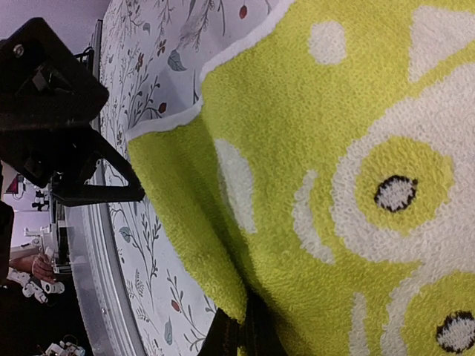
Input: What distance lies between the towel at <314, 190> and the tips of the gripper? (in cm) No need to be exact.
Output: about 6 cm
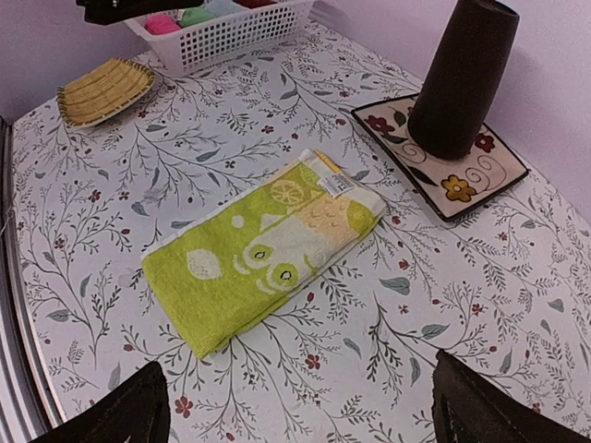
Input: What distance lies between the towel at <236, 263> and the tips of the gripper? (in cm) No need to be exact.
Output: about 21 cm
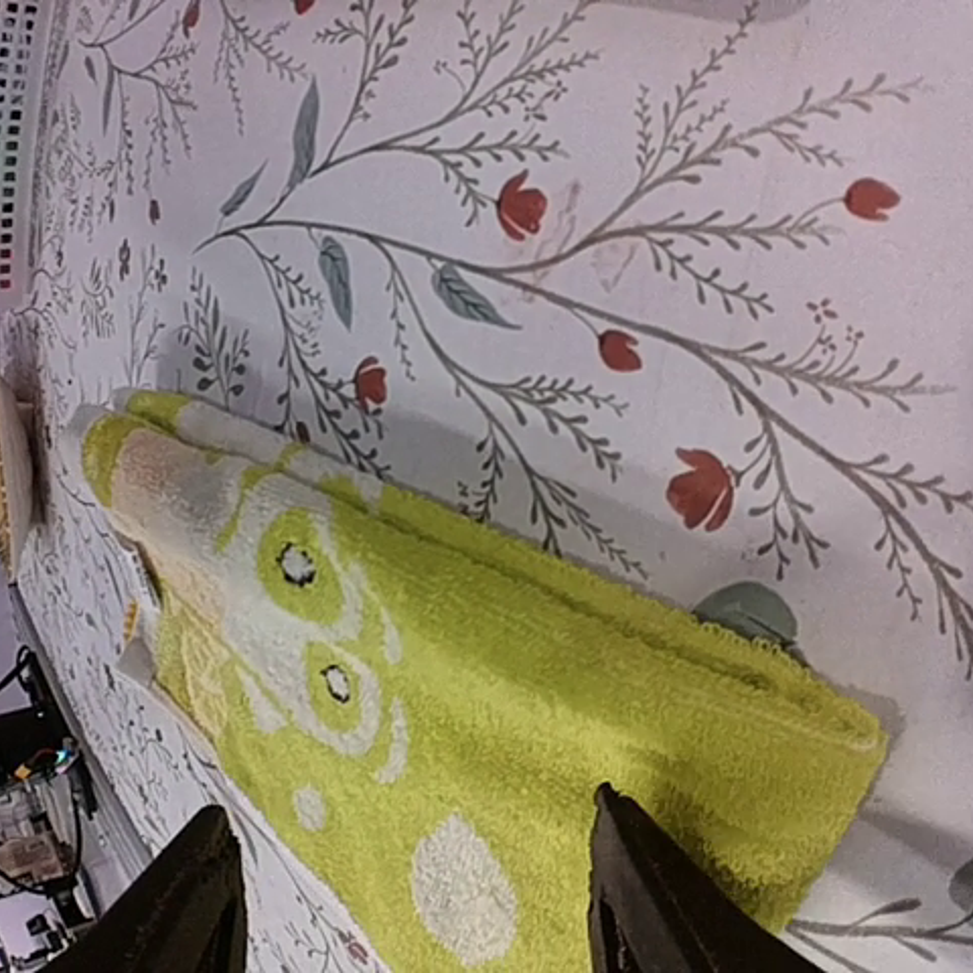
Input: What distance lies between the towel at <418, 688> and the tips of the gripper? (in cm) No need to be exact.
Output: about 4 cm
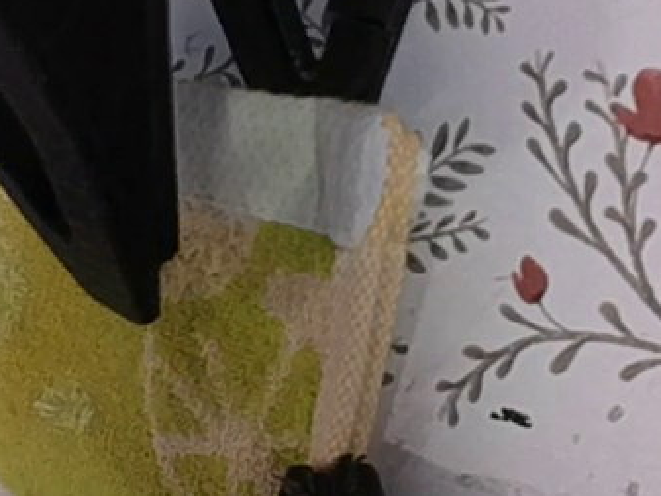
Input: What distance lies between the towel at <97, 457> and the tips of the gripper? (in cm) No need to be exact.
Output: about 5 cm
